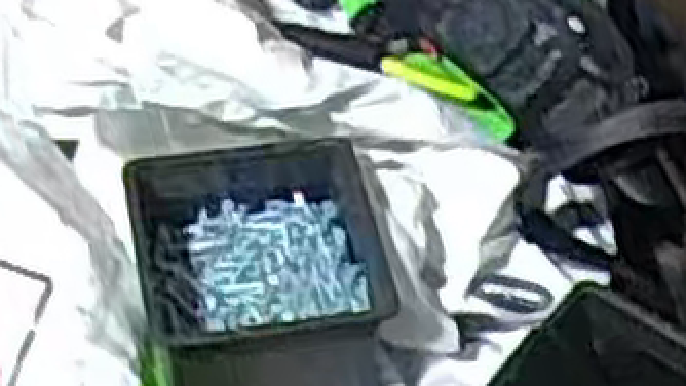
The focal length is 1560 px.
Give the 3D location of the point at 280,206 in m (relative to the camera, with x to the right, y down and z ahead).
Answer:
(-0.035, 0.008, 0.883)

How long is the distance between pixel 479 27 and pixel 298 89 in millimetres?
110

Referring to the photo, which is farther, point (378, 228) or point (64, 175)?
point (64, 175)

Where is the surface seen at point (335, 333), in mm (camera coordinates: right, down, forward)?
(-4, 75, 828)

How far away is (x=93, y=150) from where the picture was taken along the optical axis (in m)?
0.98

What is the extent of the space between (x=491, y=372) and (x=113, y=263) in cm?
23.2

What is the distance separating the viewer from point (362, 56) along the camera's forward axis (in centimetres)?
86.8

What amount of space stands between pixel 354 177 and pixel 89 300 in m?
0.17

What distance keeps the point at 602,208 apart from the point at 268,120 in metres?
0.21

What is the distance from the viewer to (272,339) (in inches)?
32.52

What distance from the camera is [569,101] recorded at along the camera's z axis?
0.89 m

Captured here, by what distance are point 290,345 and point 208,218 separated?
0.310 feet

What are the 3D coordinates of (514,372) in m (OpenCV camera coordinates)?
(0.094, 0.099, 0.852)

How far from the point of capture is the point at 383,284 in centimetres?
85.4

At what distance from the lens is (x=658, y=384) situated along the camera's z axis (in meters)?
0.84

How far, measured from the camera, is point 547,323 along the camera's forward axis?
34.30 inches

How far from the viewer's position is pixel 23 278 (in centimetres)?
90.0

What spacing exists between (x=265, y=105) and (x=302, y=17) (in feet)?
0.33

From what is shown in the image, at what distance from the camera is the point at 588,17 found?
0.88 m

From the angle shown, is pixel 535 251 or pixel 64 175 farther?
pixel 64 175
